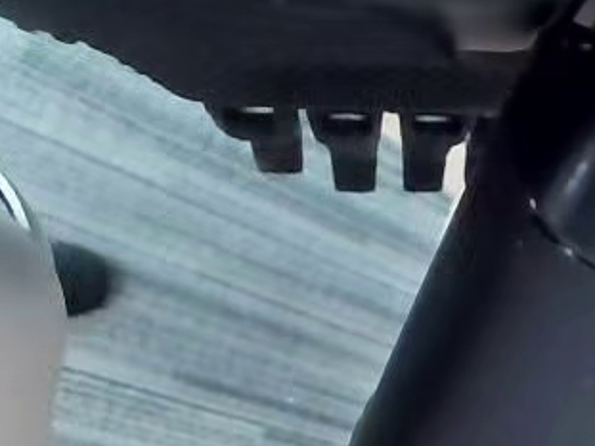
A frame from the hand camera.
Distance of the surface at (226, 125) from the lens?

110 millimetres.

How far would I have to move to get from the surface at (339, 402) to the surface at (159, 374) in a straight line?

185 millimetres.

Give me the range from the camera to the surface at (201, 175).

631 millimetres.

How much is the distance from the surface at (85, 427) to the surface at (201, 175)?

262 millimetres.

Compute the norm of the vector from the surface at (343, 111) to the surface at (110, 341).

543 millimetres.

